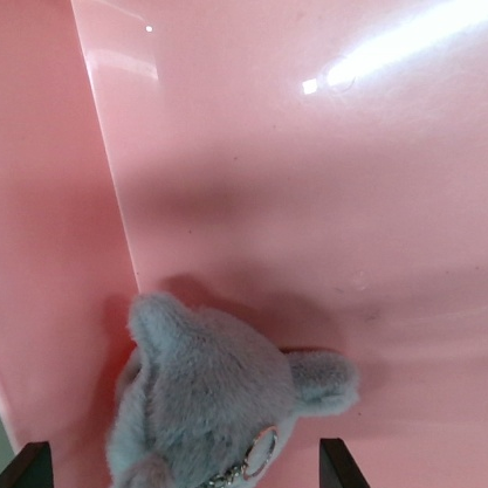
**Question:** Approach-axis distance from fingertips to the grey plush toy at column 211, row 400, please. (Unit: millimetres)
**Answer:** Approx. 12 millimetres.

